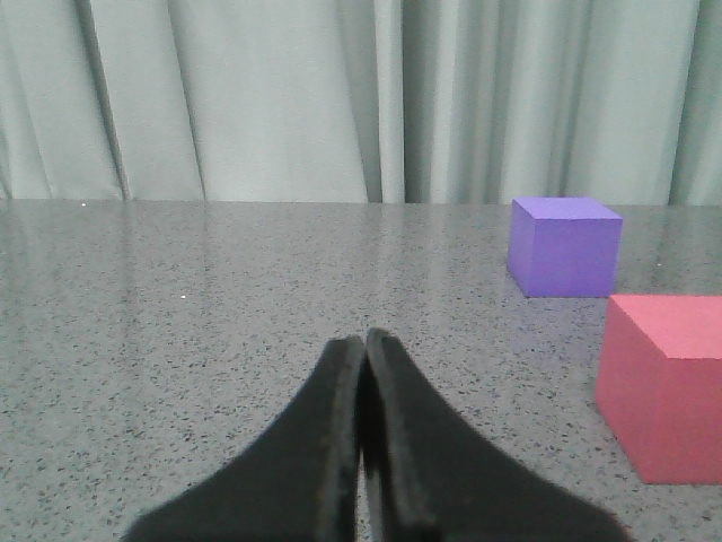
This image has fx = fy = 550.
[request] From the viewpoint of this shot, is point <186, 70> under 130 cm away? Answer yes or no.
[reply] Yes
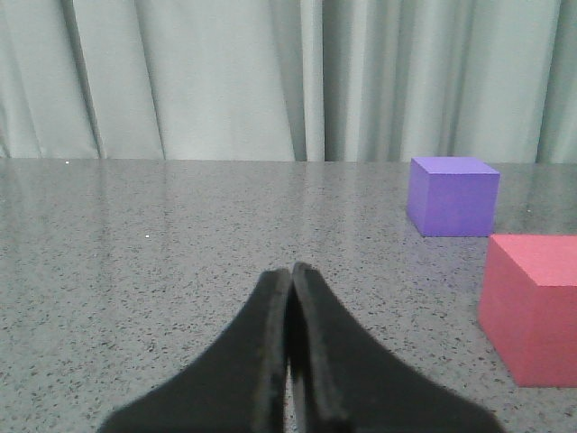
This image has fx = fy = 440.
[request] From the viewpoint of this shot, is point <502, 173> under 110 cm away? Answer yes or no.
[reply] Yes
